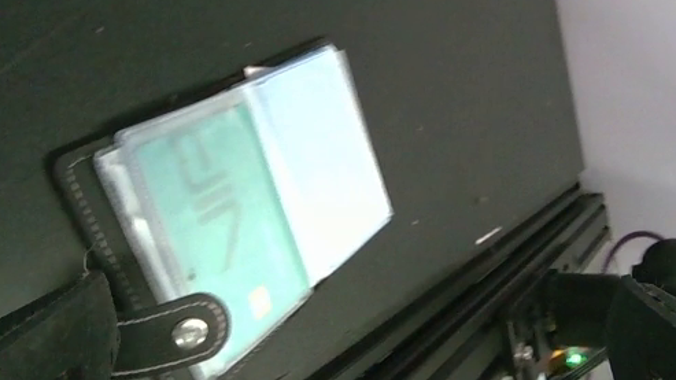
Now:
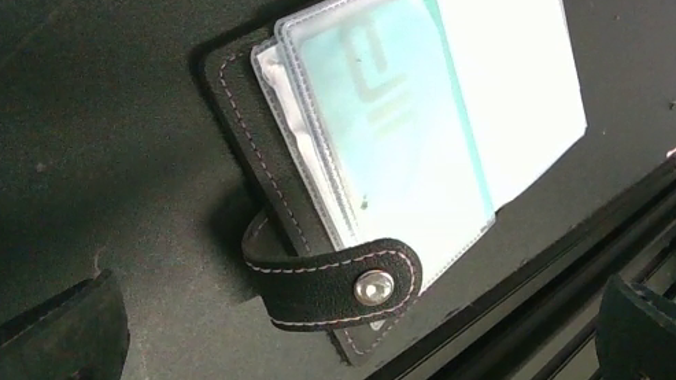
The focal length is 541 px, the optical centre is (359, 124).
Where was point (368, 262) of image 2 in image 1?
[183, 312]
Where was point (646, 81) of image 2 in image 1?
[451, 180]
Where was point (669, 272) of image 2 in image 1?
[493, 345]
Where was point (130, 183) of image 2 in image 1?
out of view
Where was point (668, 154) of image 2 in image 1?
[478, 241]
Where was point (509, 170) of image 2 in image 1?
[322, 250]
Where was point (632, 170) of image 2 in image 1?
[446, 254]
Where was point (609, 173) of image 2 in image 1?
[423, 257]
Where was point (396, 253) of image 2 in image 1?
[208, 304]
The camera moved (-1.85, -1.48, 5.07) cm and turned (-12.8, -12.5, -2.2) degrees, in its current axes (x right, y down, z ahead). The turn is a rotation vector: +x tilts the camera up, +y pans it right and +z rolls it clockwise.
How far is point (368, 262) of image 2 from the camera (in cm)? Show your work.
Same point in image 1: (183, 312)
Lens distortion: small
Without the rotation = (183, 312) rotated by (12.8, 12.5, 2.2) degrees = (308, 175)
Parallax in y = 175 − 262 = -87 px
Pixels from centre = 175 − 124 = 51 px
Depth = (focal length × move down − pixels from centre × move ahead) ÷ parallax = (541 × (-1.48) − 51 × 5.07) ÷ (-87) = (-800.68 − 258.57) ÷ (-87) = -1059.25 ÷ (-87) = 12.2 cm
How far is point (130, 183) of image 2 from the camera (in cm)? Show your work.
Same point in image 1: out of view, so can't triangulate
Estimated depth ≈ 11.8 cm
